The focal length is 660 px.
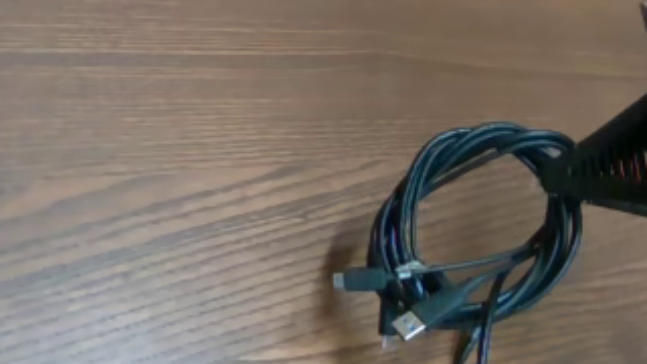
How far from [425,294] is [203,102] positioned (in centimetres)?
20.1

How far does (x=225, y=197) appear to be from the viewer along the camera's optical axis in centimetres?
41.1

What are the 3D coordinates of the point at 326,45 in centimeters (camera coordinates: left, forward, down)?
(-0.2, 53.0, -10.8)

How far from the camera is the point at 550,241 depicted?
0.350 metres

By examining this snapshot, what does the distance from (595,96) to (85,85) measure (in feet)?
1.659

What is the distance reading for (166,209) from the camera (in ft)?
1.274

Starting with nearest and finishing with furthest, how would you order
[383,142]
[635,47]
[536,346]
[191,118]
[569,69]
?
[191,118], [536,346], [383,142], [569,69], [635,47]

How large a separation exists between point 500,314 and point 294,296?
123mm

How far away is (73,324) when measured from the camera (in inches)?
12.97

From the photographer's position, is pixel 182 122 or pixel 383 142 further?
pixel 383 142

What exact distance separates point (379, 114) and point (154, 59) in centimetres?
17.4

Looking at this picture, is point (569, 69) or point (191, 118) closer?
point (191, 118)

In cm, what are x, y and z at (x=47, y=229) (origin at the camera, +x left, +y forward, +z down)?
(14.8, 34.9, 2.6)

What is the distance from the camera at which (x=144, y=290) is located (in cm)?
35.6

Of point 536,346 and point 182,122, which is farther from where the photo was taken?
point 536,346

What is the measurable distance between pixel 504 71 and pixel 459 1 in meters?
0.086

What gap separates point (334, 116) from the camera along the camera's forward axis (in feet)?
1.615

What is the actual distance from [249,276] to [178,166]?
82mm

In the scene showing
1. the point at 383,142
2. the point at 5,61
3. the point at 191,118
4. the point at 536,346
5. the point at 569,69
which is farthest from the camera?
the point at 569,69

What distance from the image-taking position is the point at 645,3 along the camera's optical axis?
357 millimetres

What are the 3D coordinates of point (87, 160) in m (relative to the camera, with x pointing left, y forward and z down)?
(0.137, 0.382, -0.012)

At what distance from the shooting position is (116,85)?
41.9 cm

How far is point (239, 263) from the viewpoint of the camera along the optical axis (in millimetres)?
391
